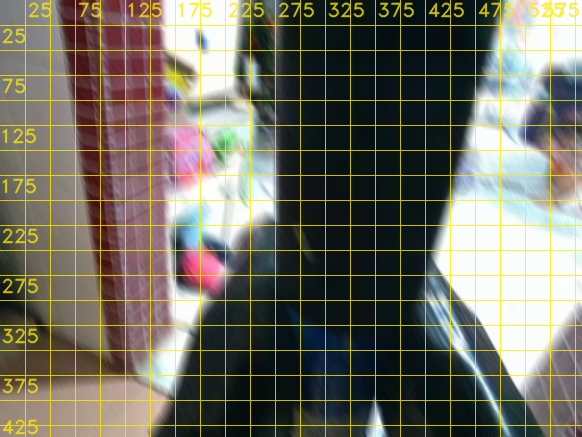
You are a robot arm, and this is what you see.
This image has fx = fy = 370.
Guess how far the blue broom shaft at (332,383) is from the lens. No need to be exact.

Seen from the camera, the blue broom shaft at (332,383) lies at a depth of 65 millimetres.

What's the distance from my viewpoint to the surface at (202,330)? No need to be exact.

By my estimate, the surface at (202,330) is 61 millimetres from the camera.

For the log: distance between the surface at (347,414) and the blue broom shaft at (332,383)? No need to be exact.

Straight-line distance, the surface at (347,414) to the blue broom shaft at (332,383): 10 millimetres.

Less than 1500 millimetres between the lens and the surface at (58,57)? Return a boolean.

true

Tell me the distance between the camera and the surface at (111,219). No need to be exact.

Along the camera's viewing axis, the surface at (111,219) is 728 millimetres out.

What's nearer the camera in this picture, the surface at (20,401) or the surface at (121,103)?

Weighing the surface at (20,401) against the surface at (121,103) for camera distance, the nearer is the surface at (121,103).

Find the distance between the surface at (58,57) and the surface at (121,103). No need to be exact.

A string stretched from the surface at (58,57) to the surface at (121,103) would measure 114 millimetres.

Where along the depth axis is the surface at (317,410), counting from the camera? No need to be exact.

The surface at (317,410) is at a depth of 70 millimetres.

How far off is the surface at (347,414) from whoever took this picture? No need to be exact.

The depth of the surface at (347,414) is 70 millimetres.

